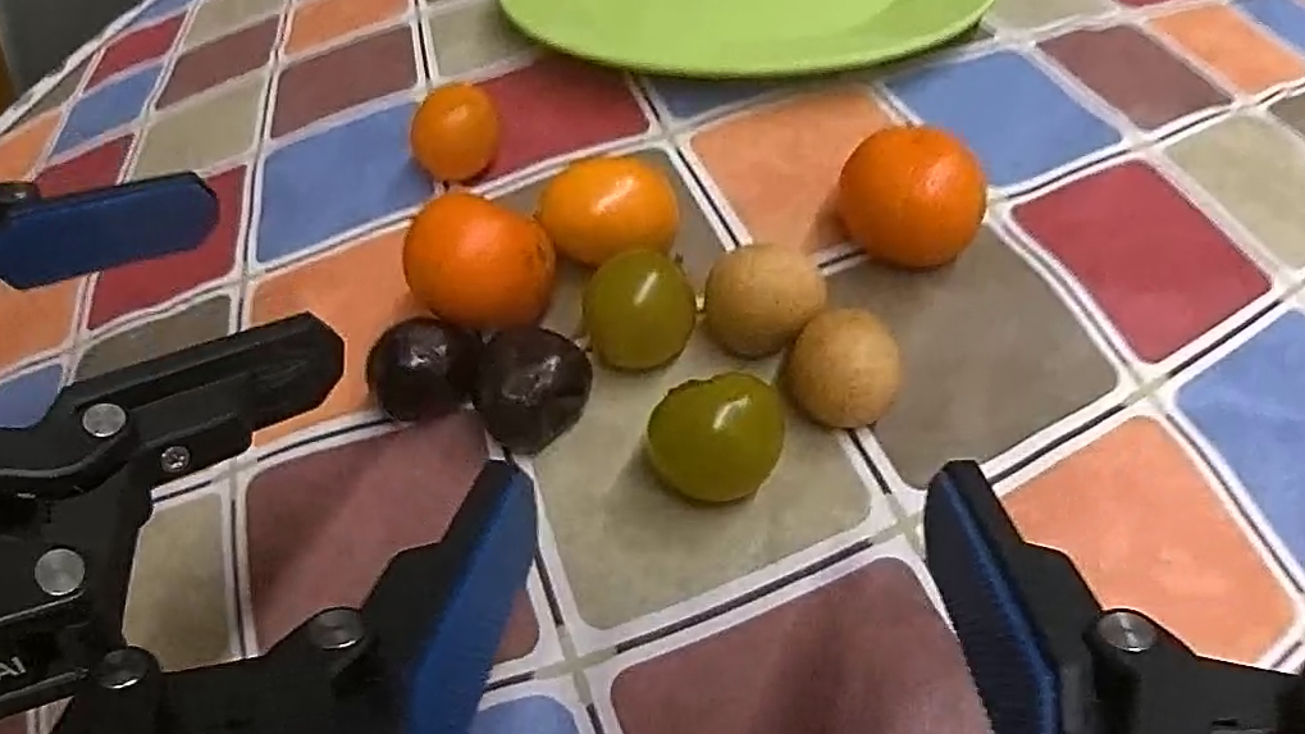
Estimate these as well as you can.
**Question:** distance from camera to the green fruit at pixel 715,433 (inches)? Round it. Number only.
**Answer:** 6

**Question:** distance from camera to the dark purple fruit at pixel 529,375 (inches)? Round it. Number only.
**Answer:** 7

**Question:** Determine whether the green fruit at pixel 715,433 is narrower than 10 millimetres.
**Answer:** no

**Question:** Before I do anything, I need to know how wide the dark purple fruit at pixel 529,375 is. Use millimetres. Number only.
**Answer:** 25

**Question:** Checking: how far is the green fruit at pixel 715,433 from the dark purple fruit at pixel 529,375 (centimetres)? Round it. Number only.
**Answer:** 4

